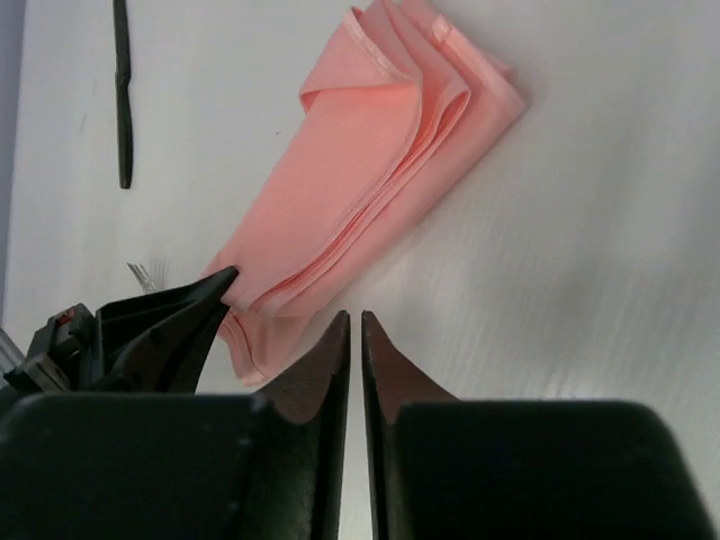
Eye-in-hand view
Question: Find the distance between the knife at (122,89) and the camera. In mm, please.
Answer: 405 mm or so.

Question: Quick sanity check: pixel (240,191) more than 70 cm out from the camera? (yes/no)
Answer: No

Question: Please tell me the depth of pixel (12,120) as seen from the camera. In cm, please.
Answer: Approximately 59.8 cm.

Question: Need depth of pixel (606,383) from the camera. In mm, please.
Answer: Looks like 183 mm.

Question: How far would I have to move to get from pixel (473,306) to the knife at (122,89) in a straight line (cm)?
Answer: roughly 38.3 cm

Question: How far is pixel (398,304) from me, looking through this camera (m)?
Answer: Approximately 0.242 m.

